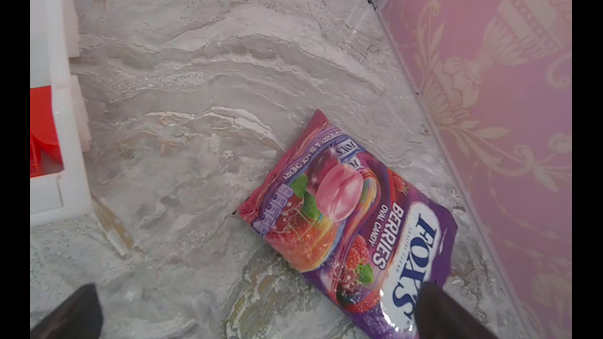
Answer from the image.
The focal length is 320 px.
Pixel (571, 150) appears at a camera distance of 33 centimeters.
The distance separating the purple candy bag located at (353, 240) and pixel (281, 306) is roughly 7 centimeters.
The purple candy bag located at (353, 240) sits 25 centimeters from the camera.
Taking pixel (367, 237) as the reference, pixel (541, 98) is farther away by 8 centimeters.
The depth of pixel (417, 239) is 28 centimeters.
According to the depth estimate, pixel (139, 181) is 24 centimeters from the camera.
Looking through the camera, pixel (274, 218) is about 24 centimeters away.
